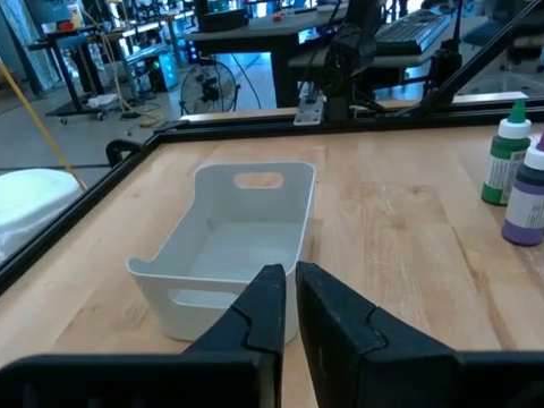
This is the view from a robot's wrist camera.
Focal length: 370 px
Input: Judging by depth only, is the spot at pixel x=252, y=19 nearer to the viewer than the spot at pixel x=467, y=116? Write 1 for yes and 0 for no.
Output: 0
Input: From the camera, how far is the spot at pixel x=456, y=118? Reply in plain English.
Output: The depth of the spot at pixel x=456, y=118 is 67.6 cm.
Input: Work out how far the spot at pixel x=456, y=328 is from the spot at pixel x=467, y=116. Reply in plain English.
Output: Between the spot at pixel x=456, y=328 and the spot at pixel x=467, y=116, the distance is 49.0 cm.
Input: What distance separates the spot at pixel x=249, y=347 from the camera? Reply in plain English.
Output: The spot at pixel x=249, y=347 is at a depth of 5.9 cm.
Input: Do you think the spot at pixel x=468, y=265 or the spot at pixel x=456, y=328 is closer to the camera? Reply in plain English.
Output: Between the spot at pixel x=456, y=328 and the spot at pixel x=468, y=265, the nearer to the camera turns out to be the spot at pixel x=456, y=328.
